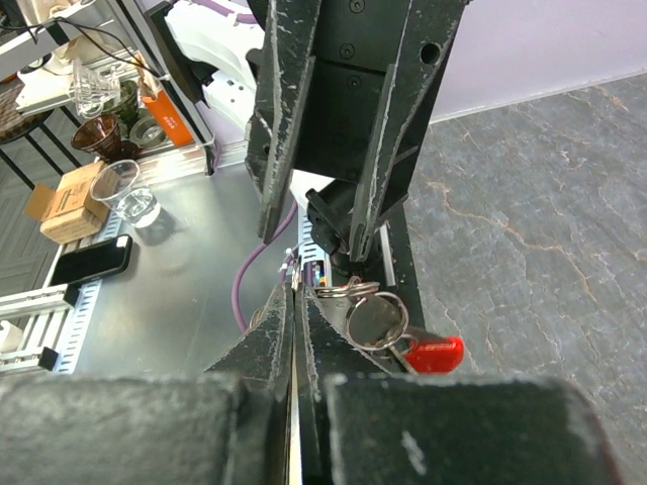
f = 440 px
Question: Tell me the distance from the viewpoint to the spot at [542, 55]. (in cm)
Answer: I'd say 69.7 cm.

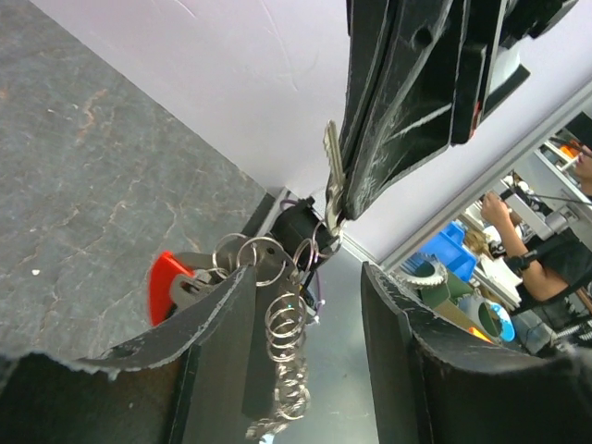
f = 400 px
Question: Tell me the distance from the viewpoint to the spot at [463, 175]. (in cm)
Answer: I'd say 79.9 cm.

